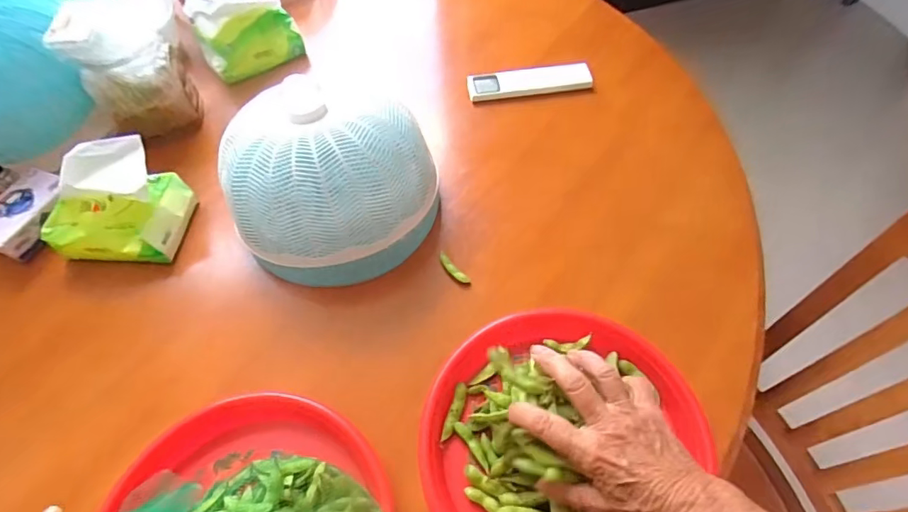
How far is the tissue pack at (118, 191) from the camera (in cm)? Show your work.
Edges: (54, 204), (197, 204)
True span across the view ≈ 16.7 cm
Span in pixels = 197 − 54 = 143 px
Focal length ≈ 500 px
Distance = focal length × true span ÷ span in pixels = 500 × 16.7 ÷ 143 = 58.4 cm
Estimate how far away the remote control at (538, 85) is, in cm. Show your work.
Edges: (467, 89), (592, 74)
True span across the view ≈ 18.2 cm
Span in pixels = √((592 − 467)² + (89 − 74)²) = 126 px
Distance = focal length × true span ÷ span in pixels = 500 × 18.2 ÷ 126 = 72.2 cm
